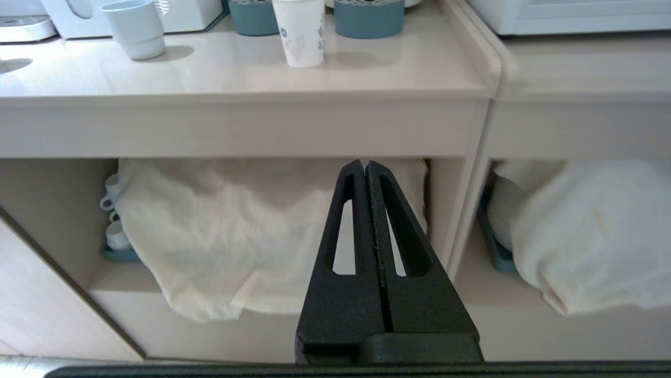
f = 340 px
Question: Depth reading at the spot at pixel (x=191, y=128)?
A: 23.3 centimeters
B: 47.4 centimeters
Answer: B

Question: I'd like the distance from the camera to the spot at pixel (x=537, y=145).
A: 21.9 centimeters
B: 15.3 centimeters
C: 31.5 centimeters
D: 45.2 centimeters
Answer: D

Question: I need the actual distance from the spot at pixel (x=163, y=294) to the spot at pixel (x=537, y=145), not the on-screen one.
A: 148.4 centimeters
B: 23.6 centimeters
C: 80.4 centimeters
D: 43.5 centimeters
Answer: C

